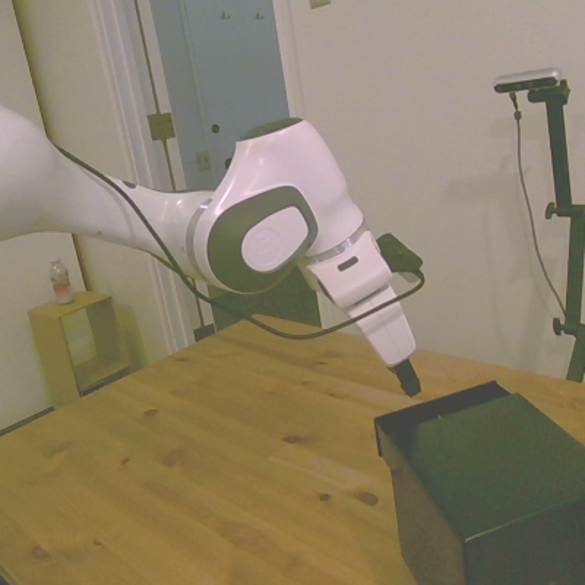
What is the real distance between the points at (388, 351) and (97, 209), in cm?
30.8
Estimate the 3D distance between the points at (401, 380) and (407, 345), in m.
0.10
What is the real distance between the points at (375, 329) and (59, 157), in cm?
31.7
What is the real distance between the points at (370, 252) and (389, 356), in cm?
10.4
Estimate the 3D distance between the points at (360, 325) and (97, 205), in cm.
27.2
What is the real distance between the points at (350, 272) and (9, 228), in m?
0.29
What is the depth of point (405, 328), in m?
0.56
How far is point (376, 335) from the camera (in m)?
0.56
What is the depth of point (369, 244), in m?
0.58
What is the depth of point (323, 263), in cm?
58.0
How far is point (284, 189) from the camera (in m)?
0.53
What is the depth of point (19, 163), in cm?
40.2
